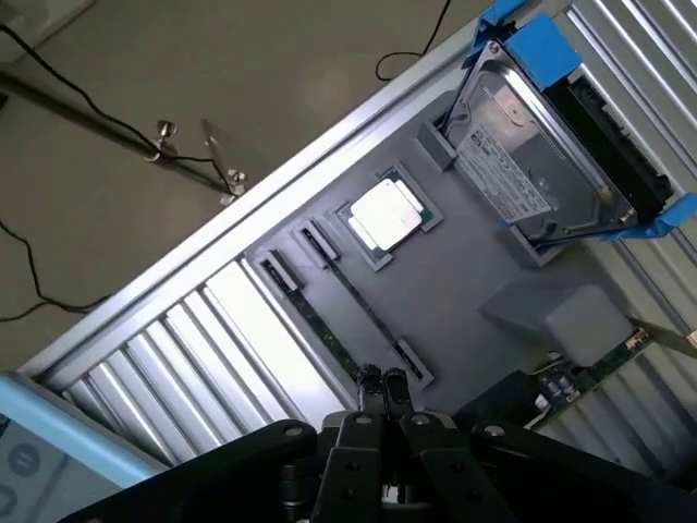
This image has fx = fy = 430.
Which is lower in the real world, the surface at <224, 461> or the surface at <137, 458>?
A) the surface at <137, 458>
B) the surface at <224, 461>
A
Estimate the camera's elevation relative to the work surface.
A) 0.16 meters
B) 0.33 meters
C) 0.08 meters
B
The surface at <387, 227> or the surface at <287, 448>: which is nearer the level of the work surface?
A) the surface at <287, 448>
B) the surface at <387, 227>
B
